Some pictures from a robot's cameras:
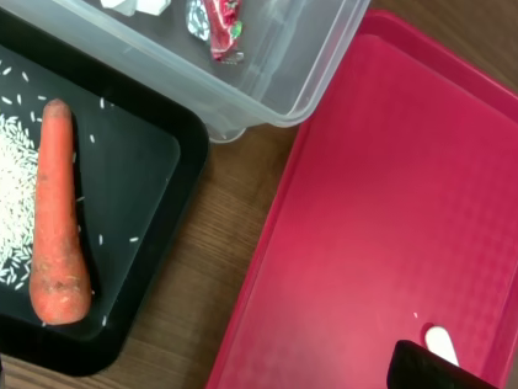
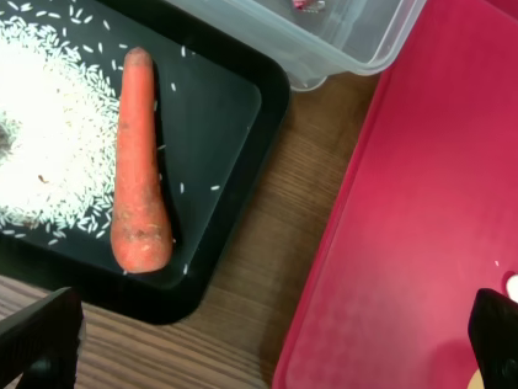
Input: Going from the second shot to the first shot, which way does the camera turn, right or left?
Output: Right.
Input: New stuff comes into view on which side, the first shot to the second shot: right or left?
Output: Left.
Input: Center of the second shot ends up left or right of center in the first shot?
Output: Left.
